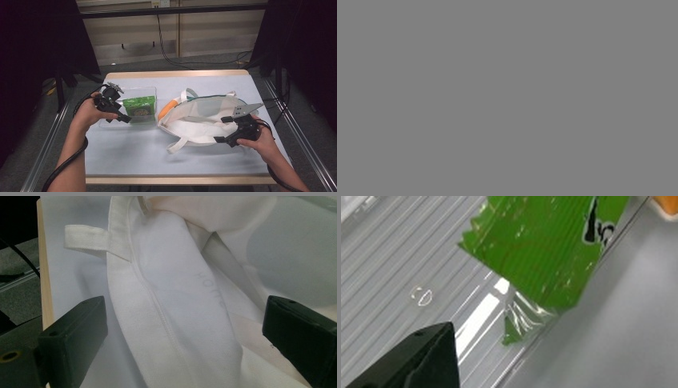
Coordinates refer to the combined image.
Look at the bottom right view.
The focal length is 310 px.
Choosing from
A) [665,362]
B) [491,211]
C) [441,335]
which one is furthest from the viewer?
[665,362]

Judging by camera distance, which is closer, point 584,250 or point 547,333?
point 584,250

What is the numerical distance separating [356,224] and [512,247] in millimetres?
189

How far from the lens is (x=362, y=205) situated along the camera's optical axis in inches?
9.00

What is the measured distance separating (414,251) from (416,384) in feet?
0.526

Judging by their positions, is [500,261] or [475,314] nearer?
[500,261]

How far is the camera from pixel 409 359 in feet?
0.243

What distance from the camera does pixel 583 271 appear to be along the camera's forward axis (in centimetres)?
7.8

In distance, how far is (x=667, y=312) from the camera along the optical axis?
21.1 centimetres

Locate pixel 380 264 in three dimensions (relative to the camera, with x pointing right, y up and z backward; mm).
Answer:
(-82, 17, -219)

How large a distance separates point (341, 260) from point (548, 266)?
187 mm

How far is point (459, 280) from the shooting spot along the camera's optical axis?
0.712 ft

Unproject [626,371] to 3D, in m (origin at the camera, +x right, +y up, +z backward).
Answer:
(0.081, -0.055, -0.203)

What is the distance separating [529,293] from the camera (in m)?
0.071

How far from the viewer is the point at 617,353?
0.206m

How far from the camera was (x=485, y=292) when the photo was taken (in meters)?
0.214

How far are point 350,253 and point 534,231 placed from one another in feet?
0.606
